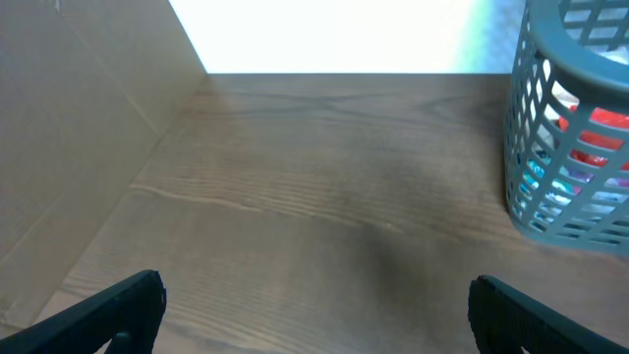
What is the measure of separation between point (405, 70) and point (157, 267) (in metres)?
0.575

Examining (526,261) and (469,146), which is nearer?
(526,261)

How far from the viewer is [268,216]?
0.505 metres

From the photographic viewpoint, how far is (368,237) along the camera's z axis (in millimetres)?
451

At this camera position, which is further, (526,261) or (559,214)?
(526,261)

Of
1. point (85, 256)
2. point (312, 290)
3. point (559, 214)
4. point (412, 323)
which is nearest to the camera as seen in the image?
point (559, 214)

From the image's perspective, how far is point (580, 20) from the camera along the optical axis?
0.401 metres

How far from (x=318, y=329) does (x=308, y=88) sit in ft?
1.553

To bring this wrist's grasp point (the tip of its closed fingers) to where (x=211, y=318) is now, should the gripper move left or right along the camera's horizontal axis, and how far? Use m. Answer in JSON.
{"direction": "left", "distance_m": 0.140}

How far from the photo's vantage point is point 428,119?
56.0 cm

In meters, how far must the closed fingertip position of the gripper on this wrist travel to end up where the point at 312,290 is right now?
0.347

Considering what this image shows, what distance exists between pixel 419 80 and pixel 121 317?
642 mm

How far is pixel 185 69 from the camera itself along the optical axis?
0.726 meters

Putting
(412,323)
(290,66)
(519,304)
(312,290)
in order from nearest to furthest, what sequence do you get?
(519,304) < (412,323) < (312,290) < (290,66)

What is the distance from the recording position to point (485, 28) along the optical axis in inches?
21.04

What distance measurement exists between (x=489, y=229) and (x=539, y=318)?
0.403 m

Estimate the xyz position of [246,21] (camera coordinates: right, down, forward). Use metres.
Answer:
(-0.145, -0.321, 0.652)

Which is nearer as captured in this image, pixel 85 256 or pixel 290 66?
pixel 85 256

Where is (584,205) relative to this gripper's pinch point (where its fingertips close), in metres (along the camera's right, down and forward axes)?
(0.253, -0.008, 0.203)

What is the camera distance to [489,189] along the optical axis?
0.456 metres

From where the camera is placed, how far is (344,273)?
427 millimetres

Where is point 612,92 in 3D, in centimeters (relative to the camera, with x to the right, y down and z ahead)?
(17.9, -5.1, 19.1)

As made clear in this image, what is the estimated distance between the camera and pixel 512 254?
1.306ft

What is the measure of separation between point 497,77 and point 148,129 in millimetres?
685

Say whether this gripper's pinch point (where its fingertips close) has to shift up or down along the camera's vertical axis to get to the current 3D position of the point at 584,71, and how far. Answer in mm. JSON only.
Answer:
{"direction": "up", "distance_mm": 96}

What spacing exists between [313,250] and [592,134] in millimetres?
334

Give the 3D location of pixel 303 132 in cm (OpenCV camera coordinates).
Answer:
(-2.5, -8.5, 60.4)
